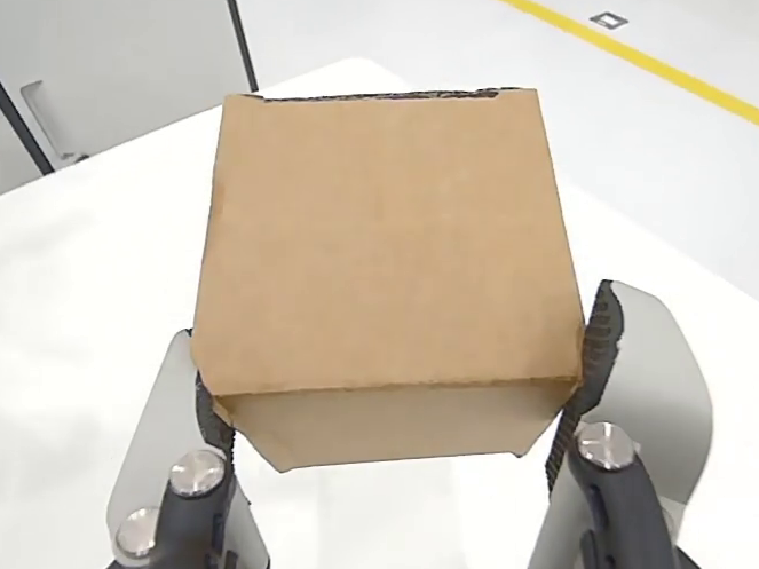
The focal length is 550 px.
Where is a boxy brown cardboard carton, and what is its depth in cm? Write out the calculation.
Position in the image: (386, 300)
Edges: (199, 283), (575, 276)
Apparent size = √((575 - 199)² + (283 - 276)²) = 376 px
Real size ≈ 8.3 cm
Depth = focal length · real size / apparent size = 550 · 8.3 / 376 = 12.1 cm
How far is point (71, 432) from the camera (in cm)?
39.5
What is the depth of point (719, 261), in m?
1.40
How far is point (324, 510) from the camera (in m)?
0.36
